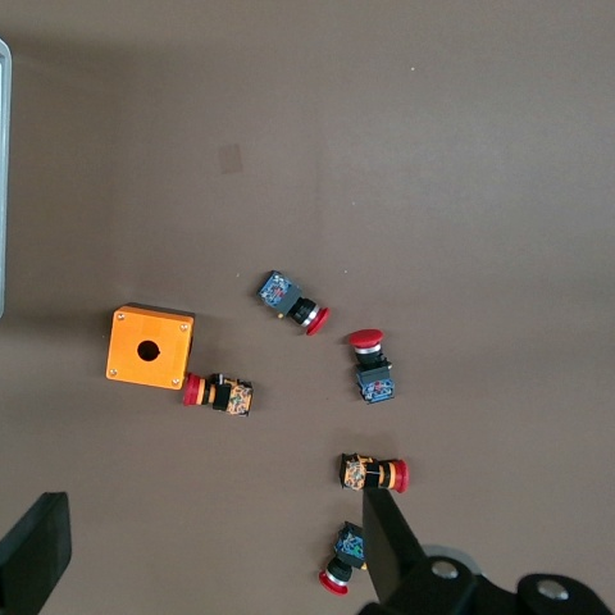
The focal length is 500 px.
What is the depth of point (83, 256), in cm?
54.3
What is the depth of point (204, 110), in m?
0.522
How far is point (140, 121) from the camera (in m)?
0.522
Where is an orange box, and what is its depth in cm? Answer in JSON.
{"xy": [150, 340], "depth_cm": 49.8}
